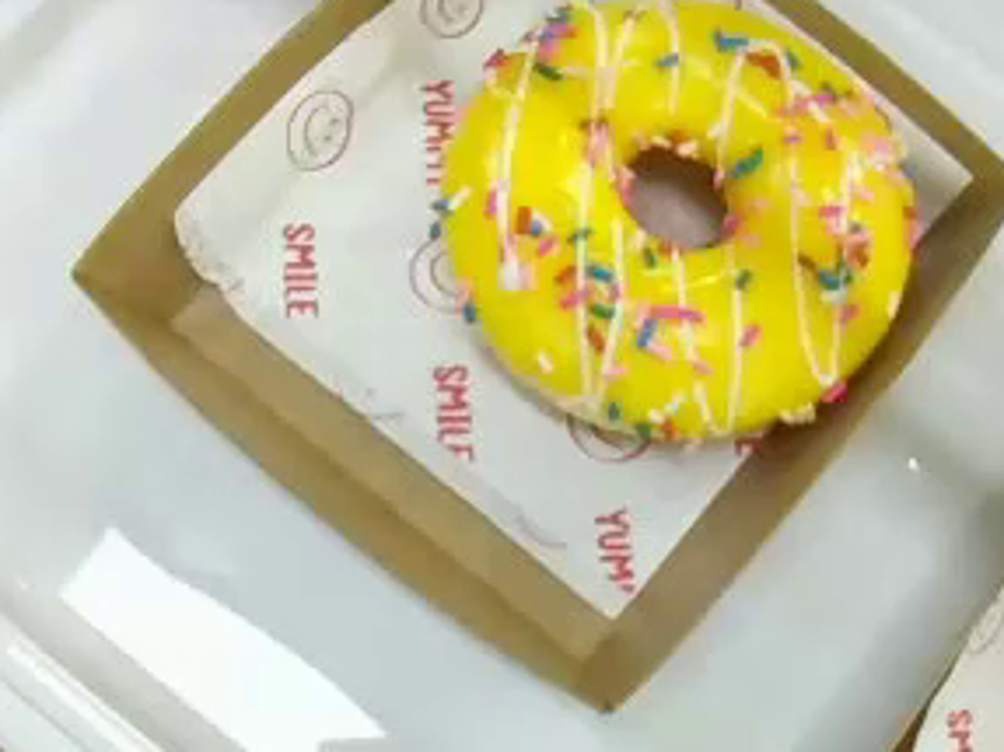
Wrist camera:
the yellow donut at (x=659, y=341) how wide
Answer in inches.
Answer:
The yellow donut at (x=659, y=341): about 3.6 inches.
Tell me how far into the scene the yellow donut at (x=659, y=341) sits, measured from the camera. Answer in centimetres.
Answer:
Close to 22.8 centimetres.
